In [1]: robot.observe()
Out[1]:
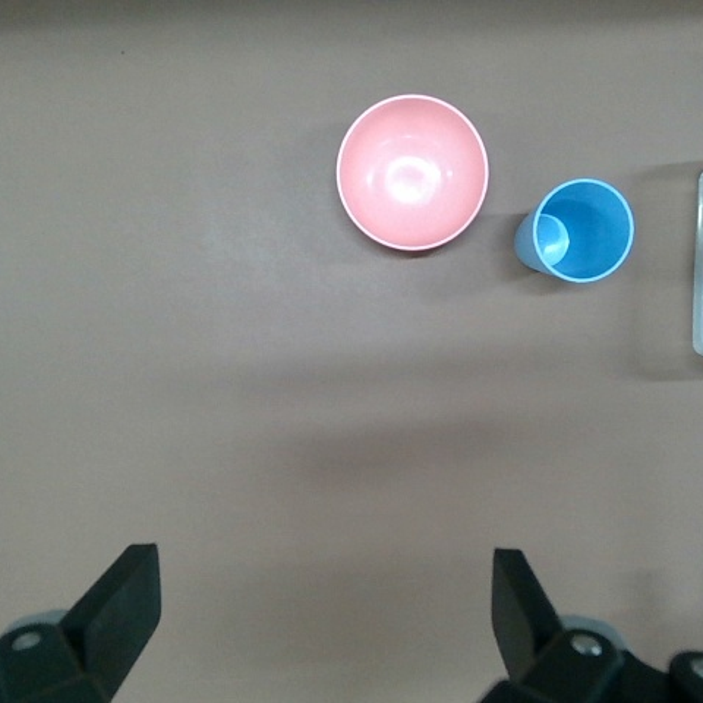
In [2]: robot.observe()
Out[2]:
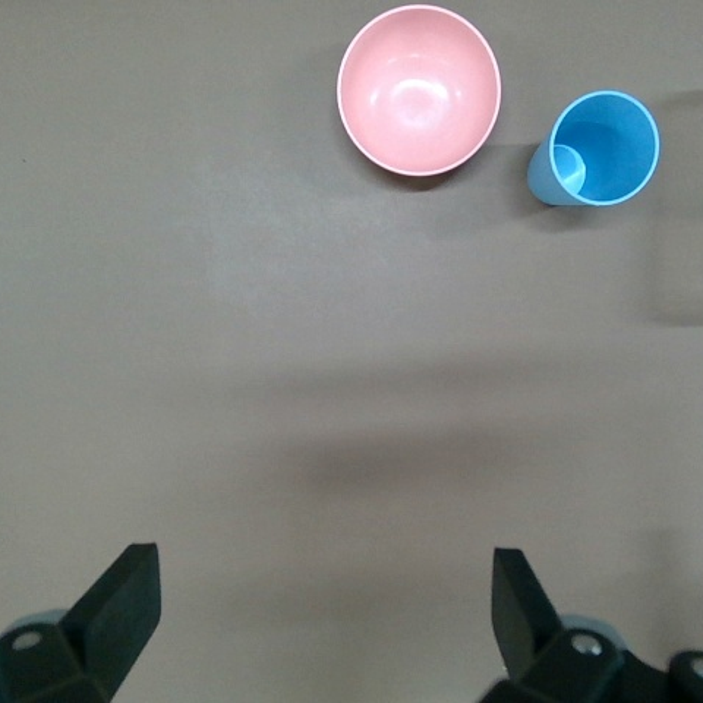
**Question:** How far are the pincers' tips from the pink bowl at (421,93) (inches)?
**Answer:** 17.7 in.

